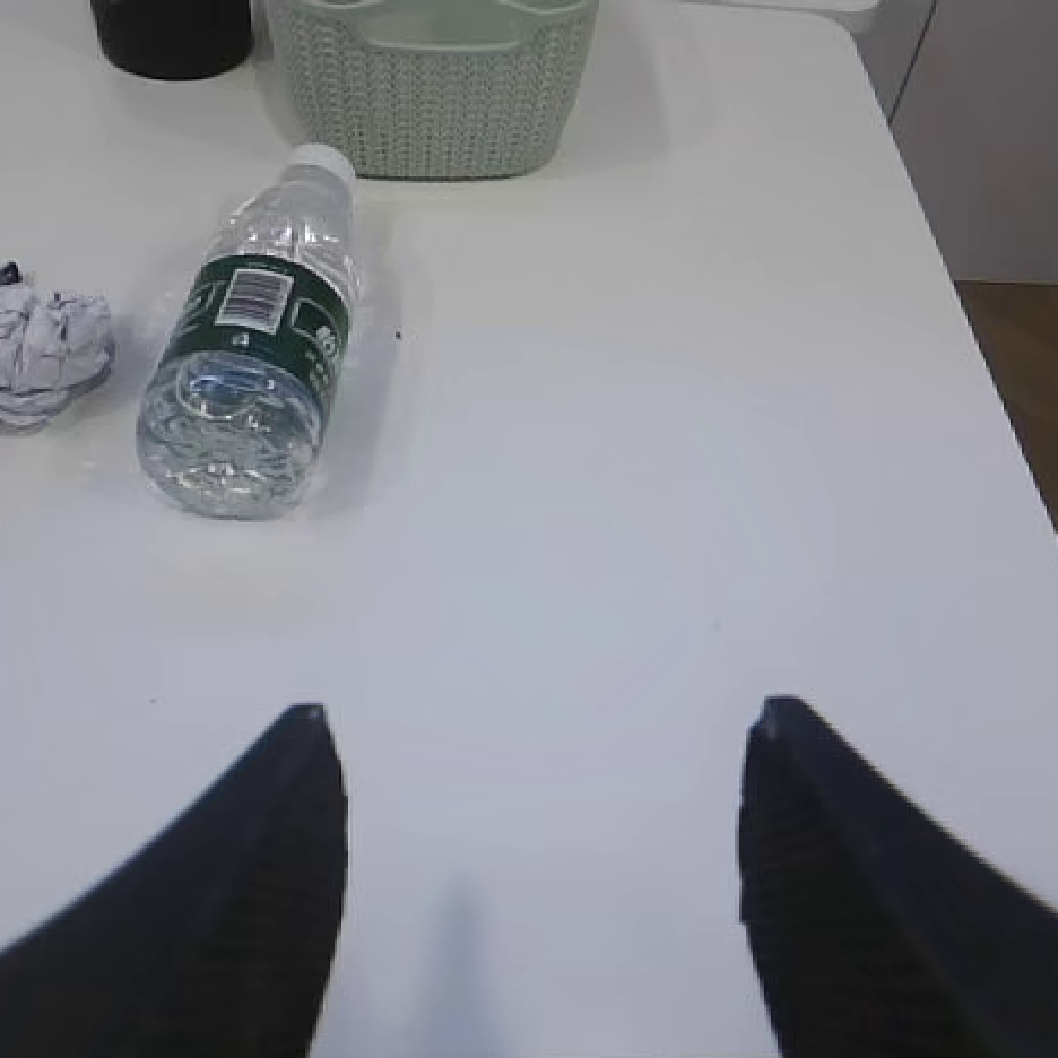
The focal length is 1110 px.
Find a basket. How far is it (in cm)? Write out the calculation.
Position in the image: (426, 89)
Endpoints: (290, 90), (577, 90)
Apparent span = 577 - 290 = 287 px
Real span ≈ 13.4 cm
Depth = focal length * real span / apparent span = 1110 * 13.4 / 287 = 51.8 cm
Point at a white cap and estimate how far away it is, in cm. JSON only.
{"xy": [322, 157], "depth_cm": 47.7}
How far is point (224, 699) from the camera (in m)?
0.361
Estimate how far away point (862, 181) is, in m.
0.583
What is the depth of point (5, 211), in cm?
50.0
